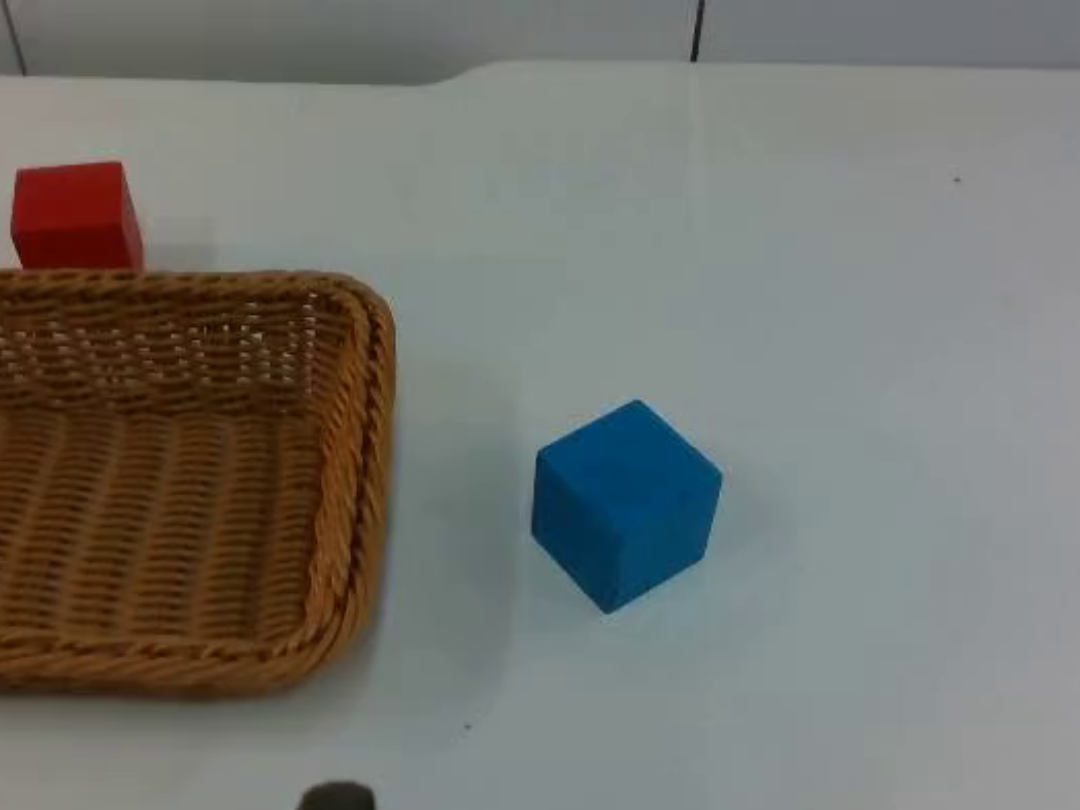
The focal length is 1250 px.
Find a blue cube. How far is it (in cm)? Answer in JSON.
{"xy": [623, 503], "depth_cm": 45.3}
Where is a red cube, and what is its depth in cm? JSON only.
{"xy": [79, 213], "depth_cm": 57.0}
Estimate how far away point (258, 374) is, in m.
0.532
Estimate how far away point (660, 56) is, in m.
0.732
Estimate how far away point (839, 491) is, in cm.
51.9
